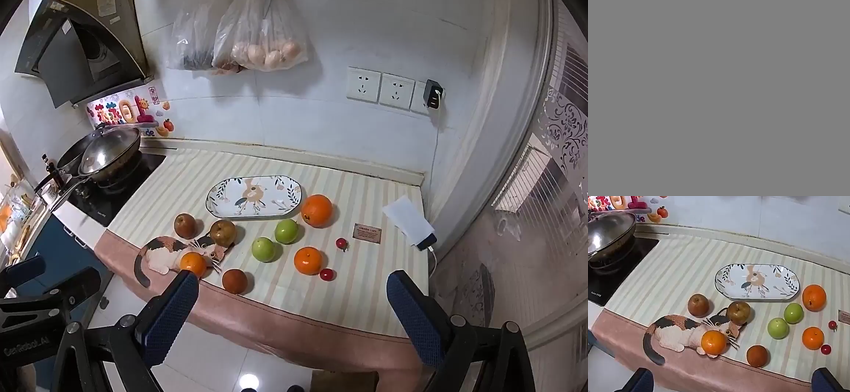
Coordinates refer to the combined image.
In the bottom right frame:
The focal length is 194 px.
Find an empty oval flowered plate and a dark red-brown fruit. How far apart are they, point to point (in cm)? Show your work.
Empty oval flowered plate: at (757, 282), depth ≈ 64.2 cm
Dark red-brown fruit: at (757, 356), depth ≈ 45.5 cm
Offset in the image plane ≈ 21.1 cm
Depth offset = 64.2 - 45.5 = 18.7 cm
Distance = √(offset in the image plane² + depth offset²) = √(21.1² + 18.7²) = 28.2 cm
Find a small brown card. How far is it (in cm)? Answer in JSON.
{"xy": [847, 317], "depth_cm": 56.8}
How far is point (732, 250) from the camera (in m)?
0.758
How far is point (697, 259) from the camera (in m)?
0.725
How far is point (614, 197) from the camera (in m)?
0.731
